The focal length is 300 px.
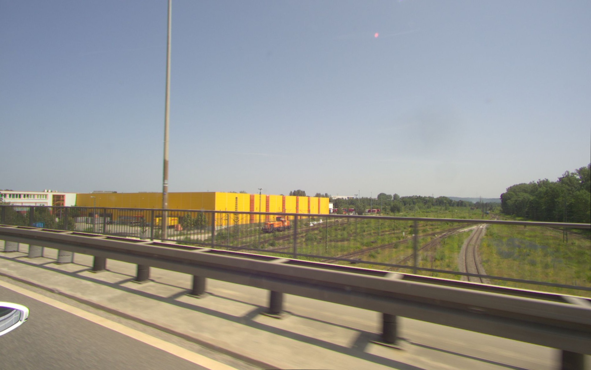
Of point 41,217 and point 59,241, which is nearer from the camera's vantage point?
point 59,241

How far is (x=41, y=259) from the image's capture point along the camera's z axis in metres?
6.44

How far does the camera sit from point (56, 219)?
38.5ft

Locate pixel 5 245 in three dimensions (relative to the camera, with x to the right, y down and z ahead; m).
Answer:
(-8.01, 1.44, 8.34)

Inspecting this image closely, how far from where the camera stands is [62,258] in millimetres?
6158

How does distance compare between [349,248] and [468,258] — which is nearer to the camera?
[468,258]

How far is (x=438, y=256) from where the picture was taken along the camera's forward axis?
55.5m

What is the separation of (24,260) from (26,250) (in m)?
1.56

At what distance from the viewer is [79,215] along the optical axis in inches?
435

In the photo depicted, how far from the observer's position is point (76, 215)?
434 inches

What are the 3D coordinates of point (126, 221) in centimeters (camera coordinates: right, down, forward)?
(-545, 97, 973)

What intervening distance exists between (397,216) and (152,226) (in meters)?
7.15

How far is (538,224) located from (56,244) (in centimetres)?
825

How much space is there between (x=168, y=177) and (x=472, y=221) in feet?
26.8

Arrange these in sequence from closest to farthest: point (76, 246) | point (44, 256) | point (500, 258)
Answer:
point (76, 246) < point (44, 256) < point (500, 258)

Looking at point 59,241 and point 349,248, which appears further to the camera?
point 349,248

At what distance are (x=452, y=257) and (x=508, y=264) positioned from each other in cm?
905

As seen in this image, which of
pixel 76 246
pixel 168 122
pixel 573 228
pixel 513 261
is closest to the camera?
pixel 573 228

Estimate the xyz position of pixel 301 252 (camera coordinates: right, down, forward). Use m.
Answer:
(1.04, 11.22, 57.61)

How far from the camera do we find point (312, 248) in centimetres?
6361

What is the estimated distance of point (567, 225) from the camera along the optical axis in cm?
424

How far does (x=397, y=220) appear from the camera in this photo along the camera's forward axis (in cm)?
544

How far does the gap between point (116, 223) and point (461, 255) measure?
220ft
